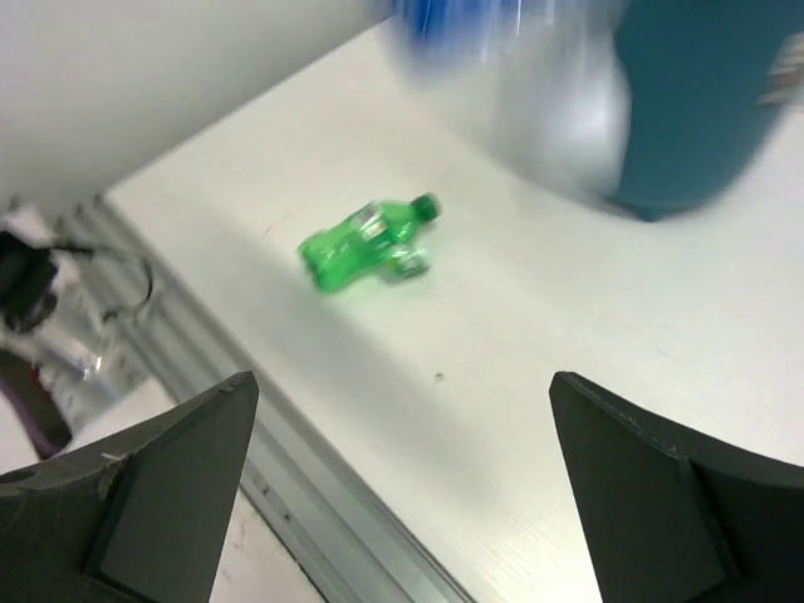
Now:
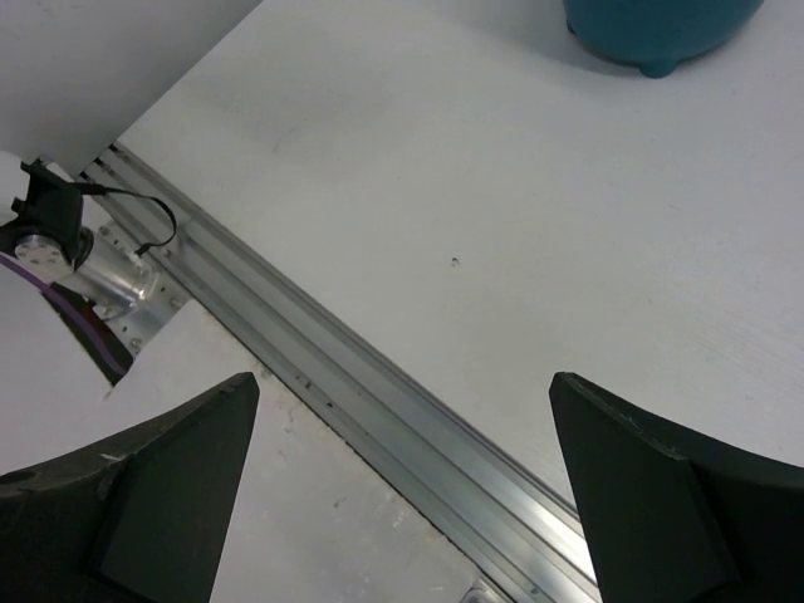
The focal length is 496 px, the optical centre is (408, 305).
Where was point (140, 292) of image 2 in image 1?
[96, 360]
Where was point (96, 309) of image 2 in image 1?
[42, 374]
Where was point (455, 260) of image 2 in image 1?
[440, 376]
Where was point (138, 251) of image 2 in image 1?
[103, 315]
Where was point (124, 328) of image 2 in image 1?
[70, 400]
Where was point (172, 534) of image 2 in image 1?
on the gripper
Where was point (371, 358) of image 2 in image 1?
[339, 471]
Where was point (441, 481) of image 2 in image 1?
out of view
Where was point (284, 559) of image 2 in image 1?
out of view
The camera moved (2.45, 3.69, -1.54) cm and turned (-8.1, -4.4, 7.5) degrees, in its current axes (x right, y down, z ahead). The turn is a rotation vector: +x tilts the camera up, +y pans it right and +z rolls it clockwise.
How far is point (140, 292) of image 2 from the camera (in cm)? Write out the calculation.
Match in image 1: (96, 360)
Lens distortion: small
Without the rotation = (96, 360) rotated by (8.1, 4.4, -7.5) degrees = (154, 325)
Shift in y = 325 − 292 = 33 px
Pixels from centre = 325 − 305 = 20 px
Depth = (focal length × move down − pixels from centre × move ahead) ÷ shift = (496 × 3.69 − 20 × (-1.54)) ÷ 33 = (1830.24 − (-30.8)) ÷ 33 = 1861.04 ÷ 33 = 56.4 cm
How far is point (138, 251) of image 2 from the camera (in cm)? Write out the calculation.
Match in image 1: (103, 315)
Lens distortion: small
Without the rotation = (103, 315) rotated by (8.1, 4.4, -7.5) degrees = (152, 282)
Shift in y = 282 − 251 = 31 px
Pixels from centre = 282 − 305 = -23 px
Depth = (focal length × move down − pixels from centre × move ahead) ÷ shift = (496 × 3.69 − (-23) × (-1.54)) ÷ 31 = (1830.24 − 35.42) ÷ 31 = 1794.82 ÷ 31 = 57.9 cm
